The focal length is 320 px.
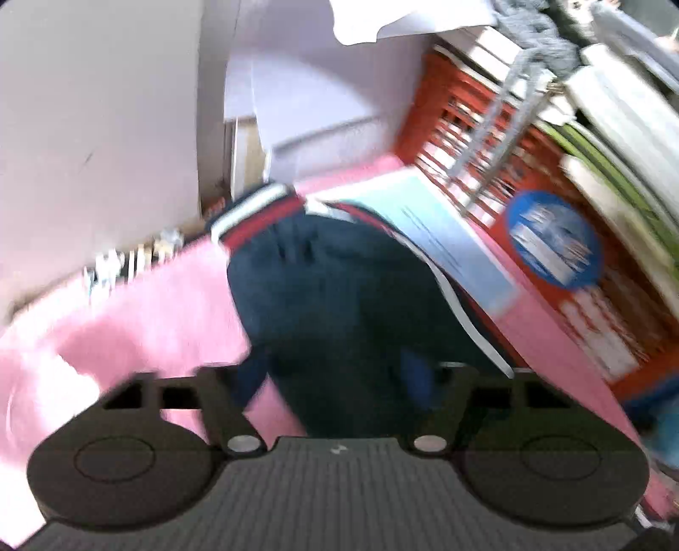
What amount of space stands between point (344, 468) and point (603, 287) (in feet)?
0.873

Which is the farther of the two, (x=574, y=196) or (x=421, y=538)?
(x=574, y=196)

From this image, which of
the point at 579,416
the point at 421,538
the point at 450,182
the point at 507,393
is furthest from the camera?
the point at 450,182

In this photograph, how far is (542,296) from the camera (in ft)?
0.794

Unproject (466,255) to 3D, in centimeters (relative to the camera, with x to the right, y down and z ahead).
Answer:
(10.3, -2.3, 24.1)

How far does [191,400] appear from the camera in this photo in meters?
0.082

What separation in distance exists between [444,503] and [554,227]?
0.251 m

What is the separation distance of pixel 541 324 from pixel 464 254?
0.288ft

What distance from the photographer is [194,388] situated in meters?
0.083

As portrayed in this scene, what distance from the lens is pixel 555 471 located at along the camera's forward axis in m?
0.044

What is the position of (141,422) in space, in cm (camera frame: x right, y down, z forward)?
(-4.7, 3.3, 6.1)

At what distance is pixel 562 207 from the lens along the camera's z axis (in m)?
0.205

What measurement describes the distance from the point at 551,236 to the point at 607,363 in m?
0.133

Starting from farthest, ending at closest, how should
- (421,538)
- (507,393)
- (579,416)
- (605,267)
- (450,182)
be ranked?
(450,182) → (605,267) → (507,393) → (579,416) → (421,538)

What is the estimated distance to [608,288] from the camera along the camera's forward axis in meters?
0.195

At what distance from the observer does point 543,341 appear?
212 millimetres

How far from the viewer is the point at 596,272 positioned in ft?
0.657

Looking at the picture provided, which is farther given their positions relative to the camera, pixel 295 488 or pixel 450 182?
pixel 450 182

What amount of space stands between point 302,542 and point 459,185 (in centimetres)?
29.0

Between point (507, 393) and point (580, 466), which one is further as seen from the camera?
point (507, 393)

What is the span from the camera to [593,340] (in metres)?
0.217

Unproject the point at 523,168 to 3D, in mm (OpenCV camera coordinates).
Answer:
(152, -95, 217)

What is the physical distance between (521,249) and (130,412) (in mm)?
289
